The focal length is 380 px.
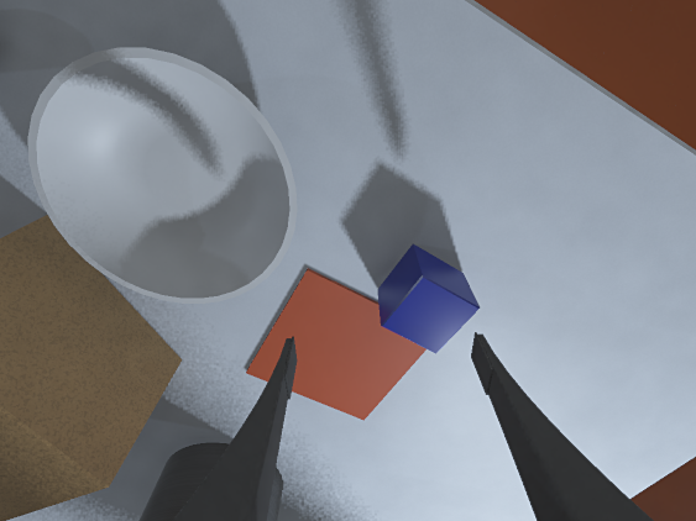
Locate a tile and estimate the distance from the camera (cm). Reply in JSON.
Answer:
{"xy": [336, 347], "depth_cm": 21.8}

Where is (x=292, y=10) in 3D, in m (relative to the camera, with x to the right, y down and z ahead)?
(-0.021, -0.094, 0.143)

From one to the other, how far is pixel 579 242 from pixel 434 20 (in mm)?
124

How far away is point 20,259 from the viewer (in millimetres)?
163

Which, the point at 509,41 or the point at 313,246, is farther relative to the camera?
the point at 313,246

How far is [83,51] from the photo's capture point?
0.495 feet

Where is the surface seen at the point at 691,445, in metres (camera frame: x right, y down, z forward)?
(0.237, 0.128, 0.256)

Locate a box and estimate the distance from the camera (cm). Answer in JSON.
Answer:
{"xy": [45, 377], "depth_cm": 15.4}

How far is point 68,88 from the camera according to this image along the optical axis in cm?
13.4

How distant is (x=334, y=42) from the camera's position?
147mm

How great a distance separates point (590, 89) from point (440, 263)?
3.73 inches

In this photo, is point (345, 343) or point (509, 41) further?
point (345, 343)

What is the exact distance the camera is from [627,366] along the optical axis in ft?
0.732

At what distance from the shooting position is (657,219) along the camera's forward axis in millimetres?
179

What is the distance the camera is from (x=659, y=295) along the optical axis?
0.199 metres

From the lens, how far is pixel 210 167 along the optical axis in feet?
0.550

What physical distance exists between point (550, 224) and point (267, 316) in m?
0.154

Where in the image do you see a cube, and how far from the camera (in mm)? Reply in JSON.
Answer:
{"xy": [425, 300], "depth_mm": 165}

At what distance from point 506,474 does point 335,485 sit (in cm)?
12.8

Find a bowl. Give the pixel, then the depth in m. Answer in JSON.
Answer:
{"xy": [162, 175], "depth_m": 0.170}

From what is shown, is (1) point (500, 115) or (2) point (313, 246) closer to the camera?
(1) point (500, 115)
